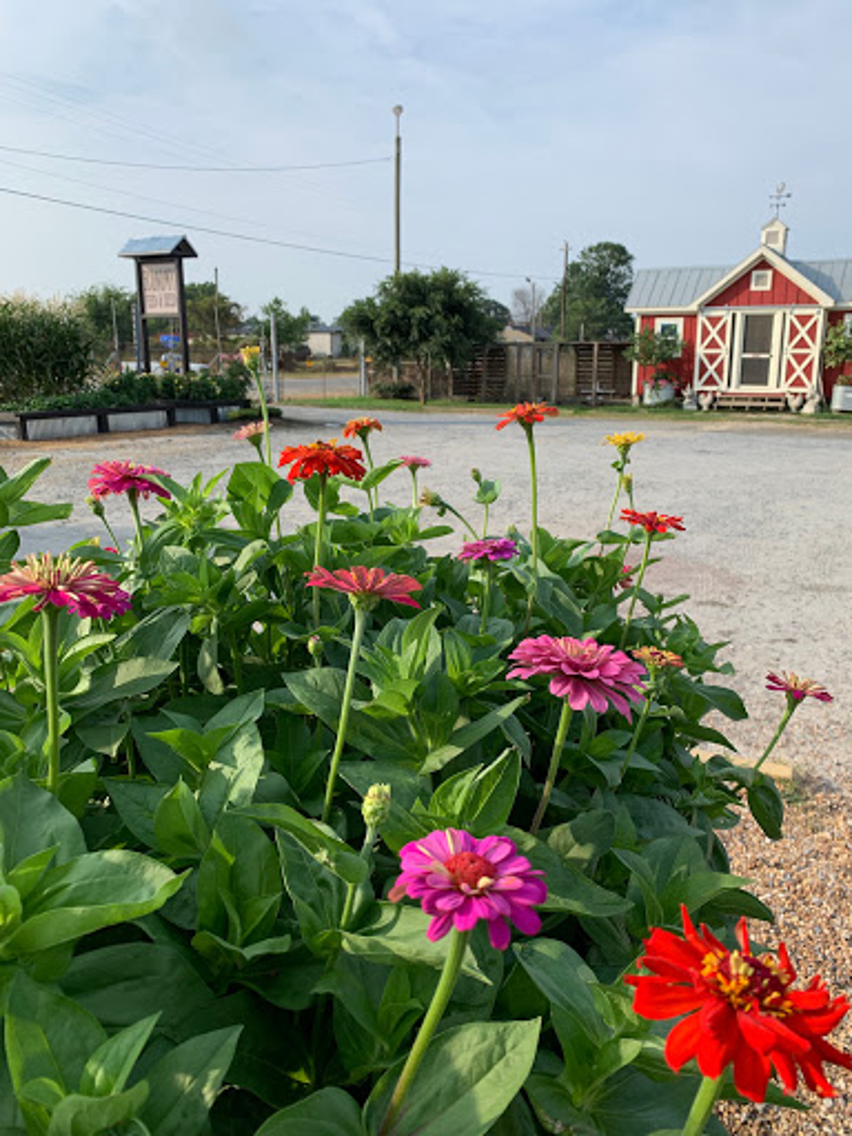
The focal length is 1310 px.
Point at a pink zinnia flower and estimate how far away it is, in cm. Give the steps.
Position in the image: (471, 884)
Endpoints: (402, 864), (542, 901)
Size in the image = √((542 − 402)² + (901 − 864)²) = 145 px
Physical size ≈ 8.1 cm
Distance from the camera = focal length × physical size / size in the image = 1310 × 8.1 / 145 = 73.2 cm
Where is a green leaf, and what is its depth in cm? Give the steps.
Position in the image: (136, 984)
Endpoints: (61, 979), (209, 990)
Size in the image = √((209 − 61)² + (990 − 979)²) = 148 px
Physical size ≈ 8.6 cm
Distance from the camera = focal length × physical size / size in the image = 1310 × 8.6 / 148 = 76.1 cm
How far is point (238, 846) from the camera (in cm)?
77.9
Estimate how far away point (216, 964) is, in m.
0.776
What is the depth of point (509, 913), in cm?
73.5
